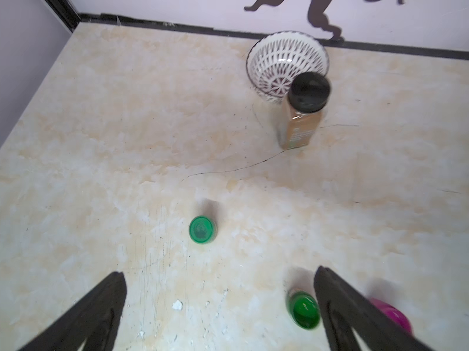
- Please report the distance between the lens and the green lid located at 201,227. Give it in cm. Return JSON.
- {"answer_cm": 25.5}
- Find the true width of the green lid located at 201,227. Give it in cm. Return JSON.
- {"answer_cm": 3.3}
